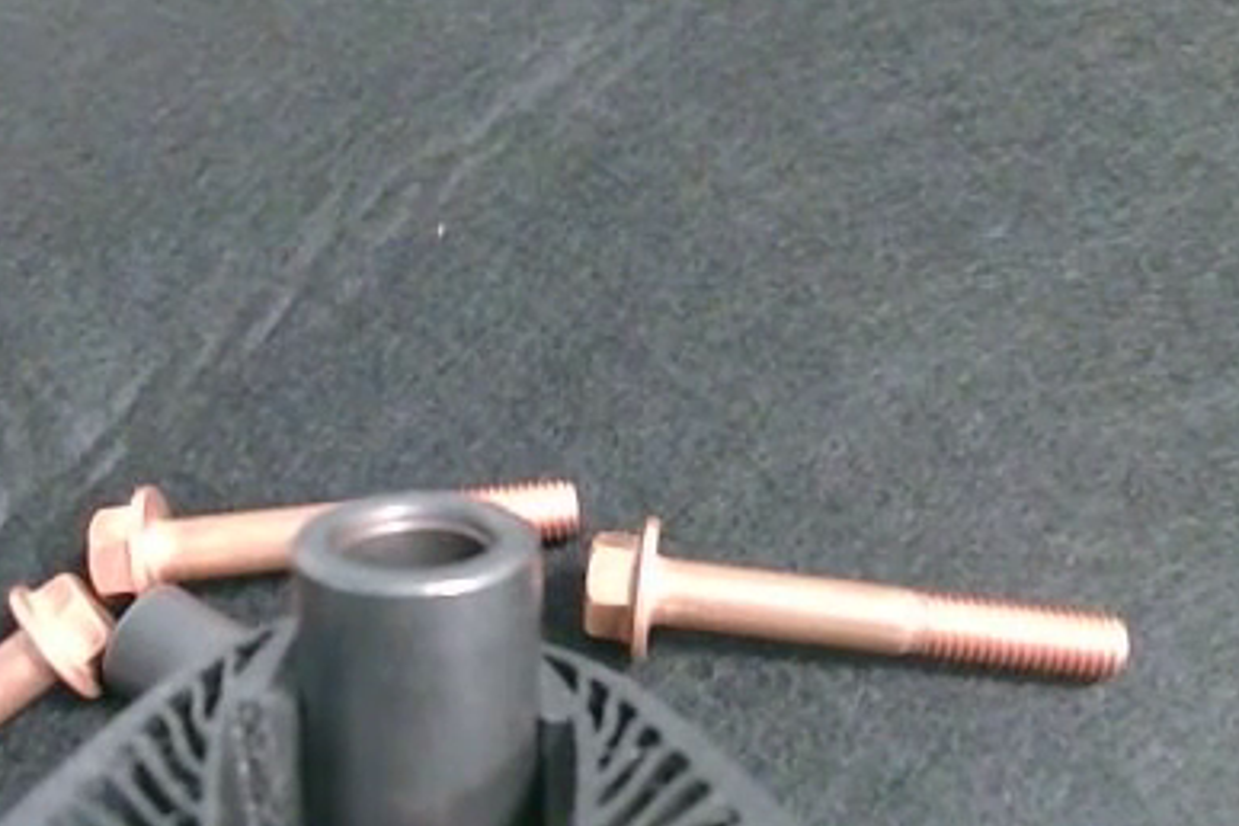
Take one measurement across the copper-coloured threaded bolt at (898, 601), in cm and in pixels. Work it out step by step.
Real span ~ 7.6 cm
Edge pixels: (588, 584), (1103, 613)
Apparent span = sqrt((1103 - 588)**2 + (613 - 584)**2) = 516 px
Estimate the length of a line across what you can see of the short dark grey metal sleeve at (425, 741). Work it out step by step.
Real span ~ 1.9 cm
Edge pixels: (302, 741), (536, 741)
Apparent span = 536 - 302 = 234 px
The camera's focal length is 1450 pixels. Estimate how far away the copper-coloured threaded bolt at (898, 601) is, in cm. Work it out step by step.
Distance = focal length * real span / apparent span = 1450 * 7.6 / 516 = 21.4 cm
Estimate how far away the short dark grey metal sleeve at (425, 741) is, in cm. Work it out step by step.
Distance = focal length * real span / apparent span = 1450 * 1.9 / 234 = 11.8 cm
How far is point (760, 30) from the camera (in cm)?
27.9
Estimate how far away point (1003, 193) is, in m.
0.253
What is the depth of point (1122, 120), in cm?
25.6
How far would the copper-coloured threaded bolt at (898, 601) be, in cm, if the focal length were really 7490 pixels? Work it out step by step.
Distance = focal length * real span / apparent span = 7490 * 7.6 / 516 = 110.3 cm
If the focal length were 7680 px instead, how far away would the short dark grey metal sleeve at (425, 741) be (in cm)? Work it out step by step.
Distance = focal length * real span / apparent span = 7680 * 1.9 / 234 = 62.4 cm
